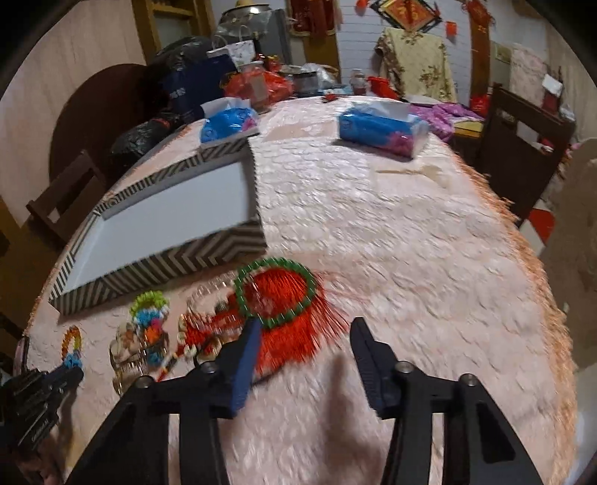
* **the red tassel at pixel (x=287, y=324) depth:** 15.4 centimetres.
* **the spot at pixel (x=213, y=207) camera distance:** 26.3 centimetres.
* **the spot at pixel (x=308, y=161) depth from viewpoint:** 30.8 centimetres.
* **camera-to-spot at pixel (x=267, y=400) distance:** 12.5 centimetres.
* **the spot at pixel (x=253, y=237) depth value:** 18.7 centimetres.
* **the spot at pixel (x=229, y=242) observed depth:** 18.4 centimetres.
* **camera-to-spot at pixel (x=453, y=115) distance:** 143.8 centimetres.
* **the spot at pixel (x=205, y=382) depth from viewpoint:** 6.8 centimetres.
